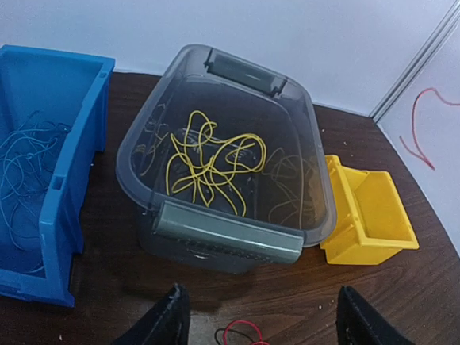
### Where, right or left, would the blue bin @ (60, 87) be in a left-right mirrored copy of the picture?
right

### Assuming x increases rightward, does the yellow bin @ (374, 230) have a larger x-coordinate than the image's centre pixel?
yes

